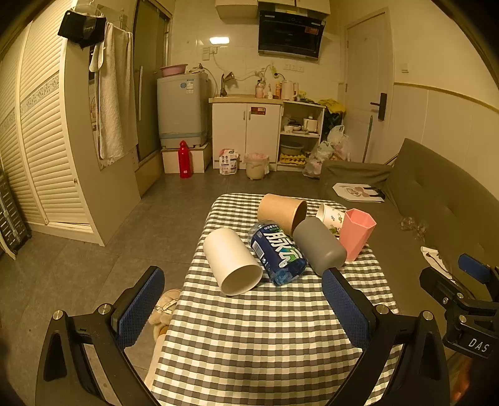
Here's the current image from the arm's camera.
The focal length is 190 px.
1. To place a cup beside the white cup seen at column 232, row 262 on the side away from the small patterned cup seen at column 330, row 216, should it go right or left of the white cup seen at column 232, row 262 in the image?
Left.
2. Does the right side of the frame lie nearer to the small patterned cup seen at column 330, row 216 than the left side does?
Yes.
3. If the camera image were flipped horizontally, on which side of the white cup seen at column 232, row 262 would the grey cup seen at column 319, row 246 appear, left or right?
Left.
